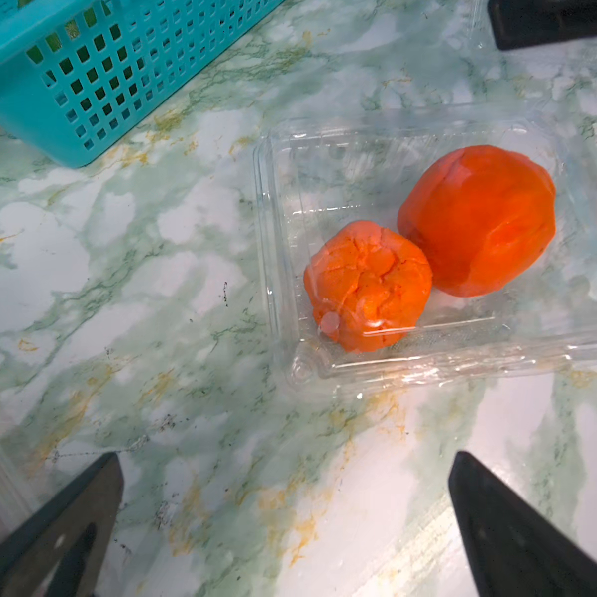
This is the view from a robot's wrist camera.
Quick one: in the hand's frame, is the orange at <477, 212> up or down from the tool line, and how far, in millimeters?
up by 43
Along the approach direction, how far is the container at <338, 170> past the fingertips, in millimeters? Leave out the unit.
190
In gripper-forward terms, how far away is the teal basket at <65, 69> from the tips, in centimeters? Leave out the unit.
14.2
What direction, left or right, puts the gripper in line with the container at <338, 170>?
right
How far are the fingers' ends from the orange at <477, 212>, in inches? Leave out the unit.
5.5
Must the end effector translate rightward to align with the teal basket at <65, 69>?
no
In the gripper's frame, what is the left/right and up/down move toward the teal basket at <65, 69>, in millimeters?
left by 113; up by 101
